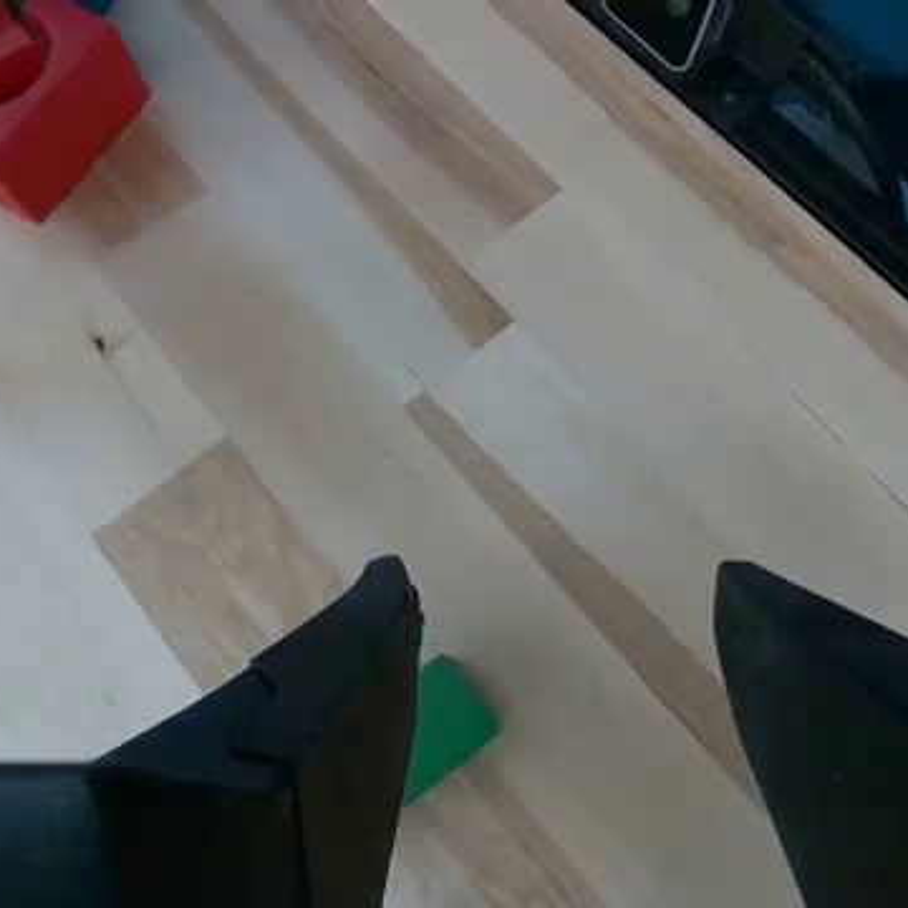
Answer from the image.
lateral and vertical end effector move to the small green block seen at <440, 727>: left by 2.3 cm, then down by 7.2 cm
the red arch seen at <8, 89> lateral position vs fingertips: left by 16.8 cm
forward gap from the gripper tips along the gripper's axis to the red arch seen at <8, 89>: 19.1 cm
